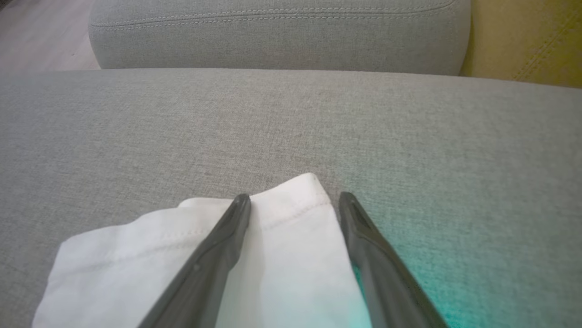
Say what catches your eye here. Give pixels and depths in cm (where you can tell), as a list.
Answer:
- white sleeve (281, 255)
- yellow cushion (522, 41): 22.7 cm

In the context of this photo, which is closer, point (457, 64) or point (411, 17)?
point (411, 17)

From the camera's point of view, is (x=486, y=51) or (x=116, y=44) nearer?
(x=486, y=51)

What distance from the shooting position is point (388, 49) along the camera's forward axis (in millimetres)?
255

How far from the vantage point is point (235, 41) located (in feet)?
0.929

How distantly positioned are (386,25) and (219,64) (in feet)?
0.696

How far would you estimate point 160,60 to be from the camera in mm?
322

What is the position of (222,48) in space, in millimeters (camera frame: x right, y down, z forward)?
(-90, -176, 291)

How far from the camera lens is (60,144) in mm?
152

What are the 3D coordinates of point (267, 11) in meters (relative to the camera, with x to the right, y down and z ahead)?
(-0.028, -0.201, 0.259)

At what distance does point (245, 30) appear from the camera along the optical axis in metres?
0.274

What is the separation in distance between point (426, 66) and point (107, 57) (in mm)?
463

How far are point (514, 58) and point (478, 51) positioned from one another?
0.147 feet

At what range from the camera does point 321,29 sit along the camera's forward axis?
0.256 metres

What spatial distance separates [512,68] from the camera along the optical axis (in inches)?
9.50

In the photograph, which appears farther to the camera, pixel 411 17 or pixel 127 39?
pixel 127 39

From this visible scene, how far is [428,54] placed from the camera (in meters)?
0.254

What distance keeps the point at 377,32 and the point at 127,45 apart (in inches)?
13.68
